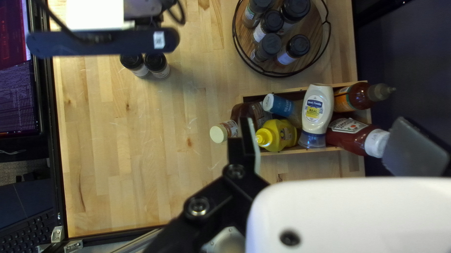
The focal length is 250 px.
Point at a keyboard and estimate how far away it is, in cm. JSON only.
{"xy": [25, 235], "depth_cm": 74.6}
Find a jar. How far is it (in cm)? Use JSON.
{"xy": [296, 48], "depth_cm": 50.7}
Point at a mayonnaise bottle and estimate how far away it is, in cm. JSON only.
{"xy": [318, 98], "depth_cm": 50.9}
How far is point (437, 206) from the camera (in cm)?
7.6
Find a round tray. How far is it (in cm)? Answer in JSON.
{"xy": [310, 27], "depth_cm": 62.5}
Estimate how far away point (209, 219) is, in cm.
10.2
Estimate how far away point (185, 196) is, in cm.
61.8
